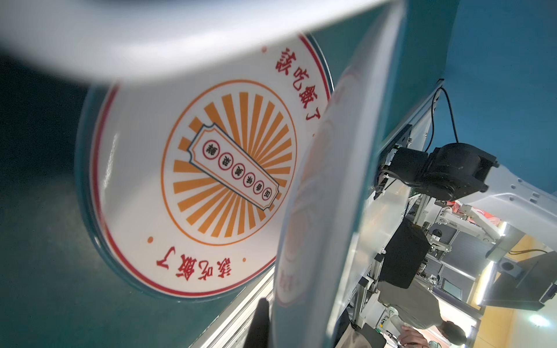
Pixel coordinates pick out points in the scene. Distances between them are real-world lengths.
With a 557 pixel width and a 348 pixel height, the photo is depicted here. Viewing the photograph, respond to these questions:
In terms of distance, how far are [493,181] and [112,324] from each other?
0.52 metres

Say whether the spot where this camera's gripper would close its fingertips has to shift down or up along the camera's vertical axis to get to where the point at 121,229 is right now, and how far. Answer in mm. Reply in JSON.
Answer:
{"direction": "up", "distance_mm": 27}

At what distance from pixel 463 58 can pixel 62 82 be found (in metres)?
0.71

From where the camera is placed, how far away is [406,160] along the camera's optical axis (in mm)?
392

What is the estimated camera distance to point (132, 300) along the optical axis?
0.483 feet

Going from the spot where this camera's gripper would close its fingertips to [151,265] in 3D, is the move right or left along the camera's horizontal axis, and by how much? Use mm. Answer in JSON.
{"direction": "left", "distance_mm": 85}

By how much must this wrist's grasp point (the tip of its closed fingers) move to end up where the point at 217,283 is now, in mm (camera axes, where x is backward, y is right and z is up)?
(-88, -55, -36)

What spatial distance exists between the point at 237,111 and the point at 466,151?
39.9cm

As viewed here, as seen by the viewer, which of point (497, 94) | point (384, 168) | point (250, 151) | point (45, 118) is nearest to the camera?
point (45, 118)

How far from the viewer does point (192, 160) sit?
126 mm

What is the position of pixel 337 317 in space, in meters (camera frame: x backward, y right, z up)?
(-0.080, 0.025, -0.051)

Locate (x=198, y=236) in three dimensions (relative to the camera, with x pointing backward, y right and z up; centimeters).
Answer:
(-15.1, -5.9, -3.7)

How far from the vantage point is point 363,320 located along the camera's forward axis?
851 millimetres

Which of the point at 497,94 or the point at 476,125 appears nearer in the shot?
the point at 497,94

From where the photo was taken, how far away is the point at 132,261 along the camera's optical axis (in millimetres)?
124

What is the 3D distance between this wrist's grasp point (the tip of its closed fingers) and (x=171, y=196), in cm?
8.5

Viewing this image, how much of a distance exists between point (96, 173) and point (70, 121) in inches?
0.94

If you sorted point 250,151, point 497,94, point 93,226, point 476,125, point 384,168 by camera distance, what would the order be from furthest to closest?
point 476,125 → point 497,94 → point 384,168 → point 250,151 → point 93,226

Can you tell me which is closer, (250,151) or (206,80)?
(206,80)

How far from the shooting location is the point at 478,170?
32.8 cm

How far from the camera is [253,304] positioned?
0.892 ft

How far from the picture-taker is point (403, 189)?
25.07 inches

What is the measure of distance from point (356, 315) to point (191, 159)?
3.075 ft

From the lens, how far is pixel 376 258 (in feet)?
2.41

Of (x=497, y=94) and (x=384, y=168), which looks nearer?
(x=384, y=168)

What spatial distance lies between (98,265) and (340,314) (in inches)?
5.66

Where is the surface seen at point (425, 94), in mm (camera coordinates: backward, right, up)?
(-456, 352, 200)
